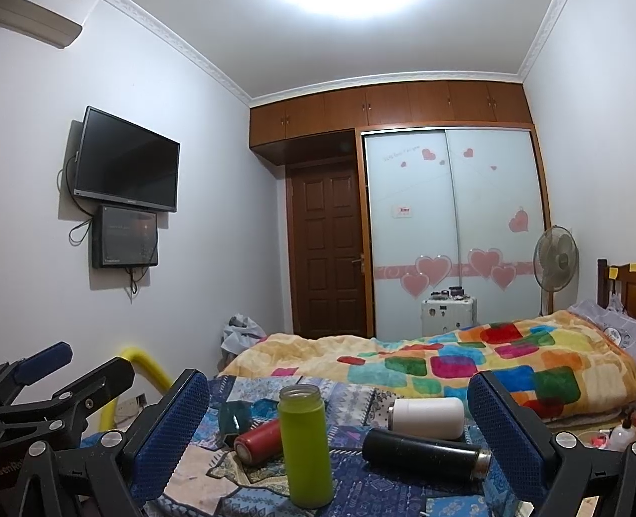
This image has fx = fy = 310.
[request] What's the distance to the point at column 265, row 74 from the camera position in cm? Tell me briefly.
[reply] I'd estimate 226 cm.
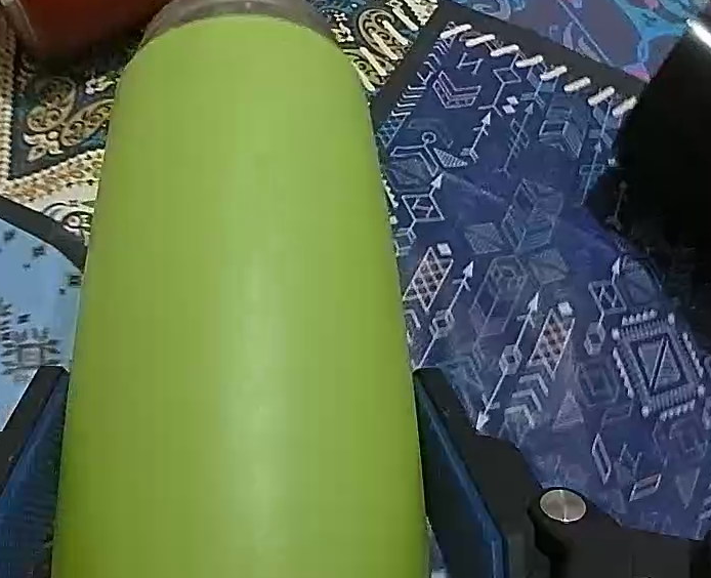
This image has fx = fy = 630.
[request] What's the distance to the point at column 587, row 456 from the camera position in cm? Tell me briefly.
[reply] I'd estimate 15 cm.
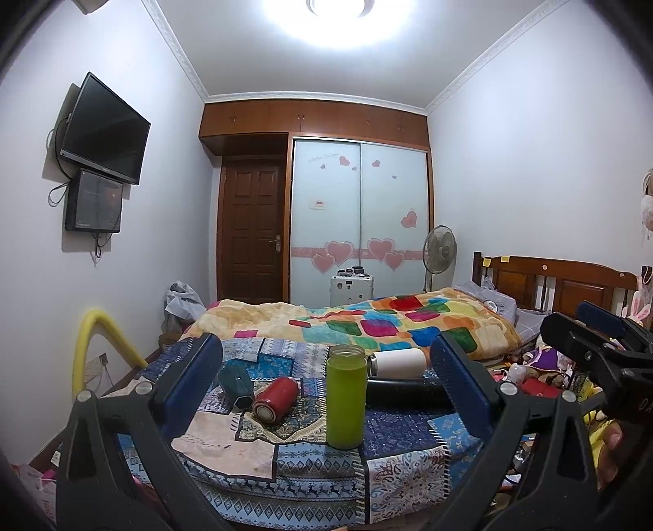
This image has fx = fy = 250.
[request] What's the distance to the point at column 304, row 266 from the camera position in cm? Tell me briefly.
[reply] I'd estimate 243 cm.
